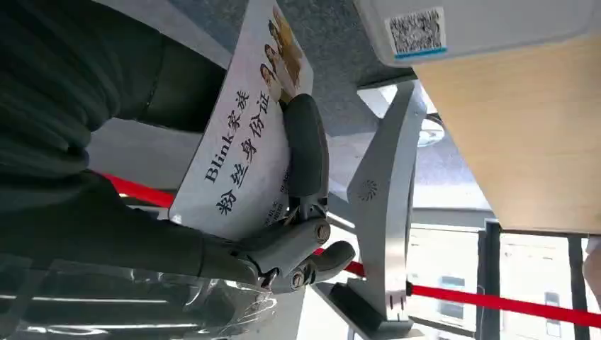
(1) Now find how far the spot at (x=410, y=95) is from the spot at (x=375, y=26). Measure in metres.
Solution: ~1.33 meters.
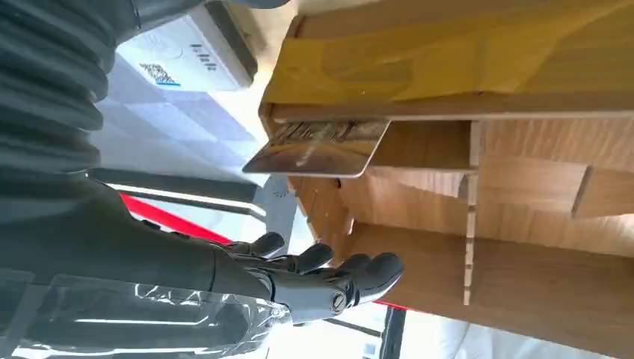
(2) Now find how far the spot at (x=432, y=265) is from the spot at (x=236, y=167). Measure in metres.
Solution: ~2.95 meters.
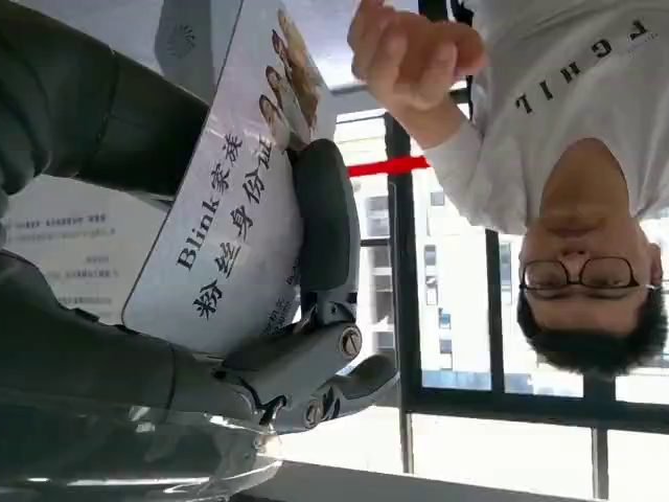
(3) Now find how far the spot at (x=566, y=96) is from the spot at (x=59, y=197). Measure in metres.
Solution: ~3.48 meters.
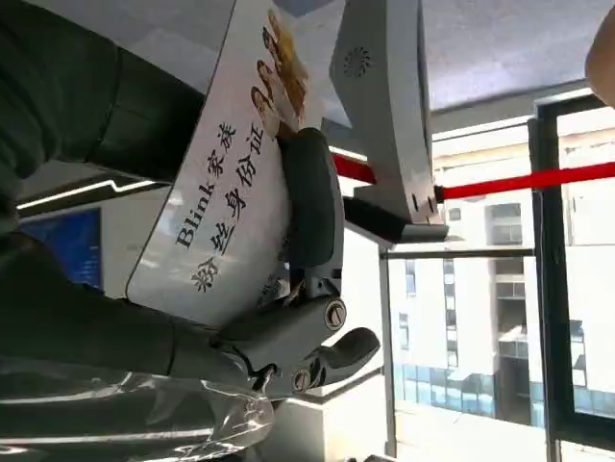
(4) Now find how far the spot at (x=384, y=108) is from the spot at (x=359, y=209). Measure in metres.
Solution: ~0.28 meters.
